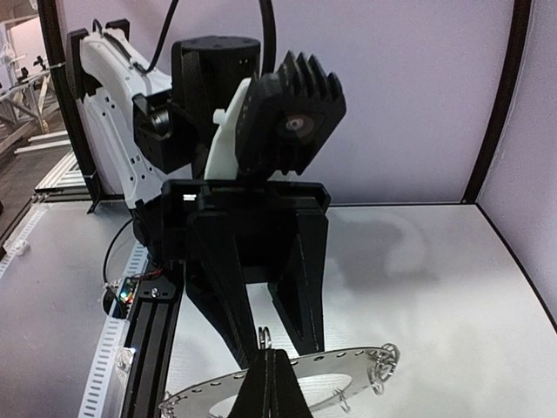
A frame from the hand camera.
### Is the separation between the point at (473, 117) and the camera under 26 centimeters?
nope

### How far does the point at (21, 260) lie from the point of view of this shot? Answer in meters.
Roughly 0.522 meters.

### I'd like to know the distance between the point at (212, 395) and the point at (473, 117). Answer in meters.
I'd say 0.769 meters.

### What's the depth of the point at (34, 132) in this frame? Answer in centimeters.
Depth: 294.6 centimeters.

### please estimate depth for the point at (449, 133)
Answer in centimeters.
Around 61.4 centimeters.

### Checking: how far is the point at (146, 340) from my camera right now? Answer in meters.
Roughly 0.414 meters.

